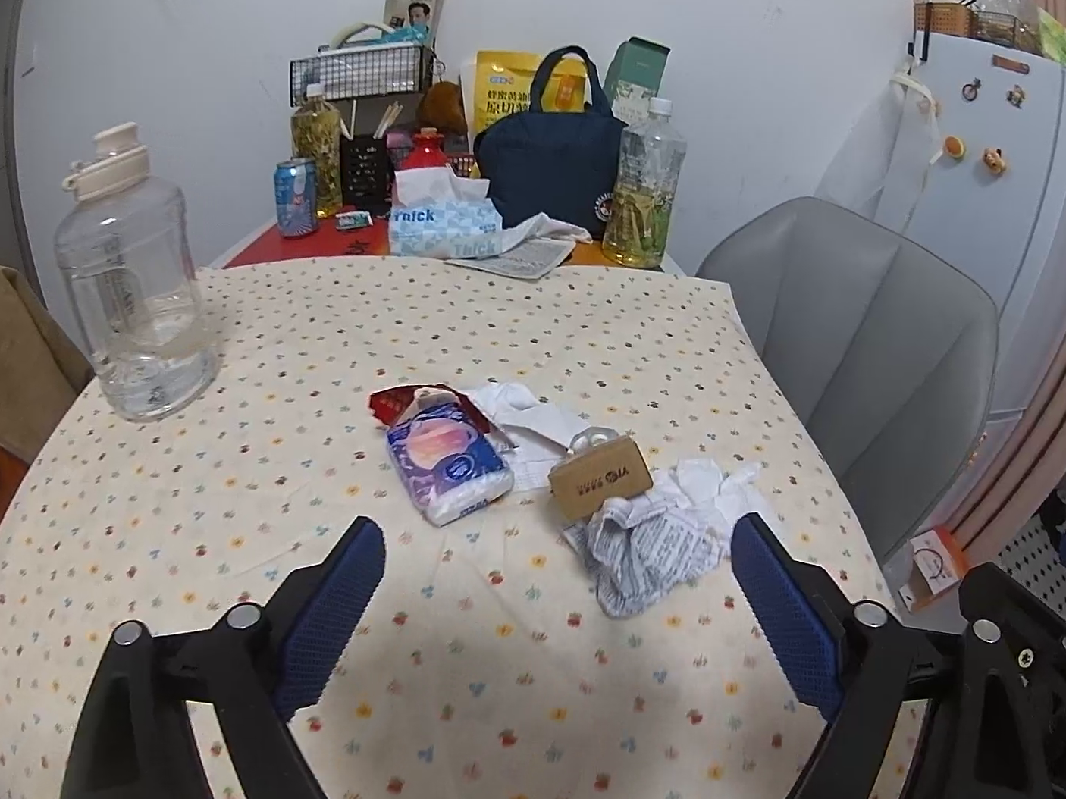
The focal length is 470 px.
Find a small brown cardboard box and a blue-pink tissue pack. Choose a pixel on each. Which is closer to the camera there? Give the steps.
Small brown cardboard box: at (601, 478), depth ≈ 22.1 cm
Blue-pink tissue pack: at (447, 467), depth ≈ 26.3 cm
Comparison: 22.1 < 26.3
Closer: small brown cardboard box
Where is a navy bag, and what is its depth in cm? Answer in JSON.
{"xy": [548, 151], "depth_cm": 58.8}
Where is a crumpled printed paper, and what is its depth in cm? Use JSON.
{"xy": [643, 560], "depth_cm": 21.4}
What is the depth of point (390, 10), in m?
0.61
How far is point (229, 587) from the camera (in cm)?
19.3
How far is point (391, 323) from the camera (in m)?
0.42
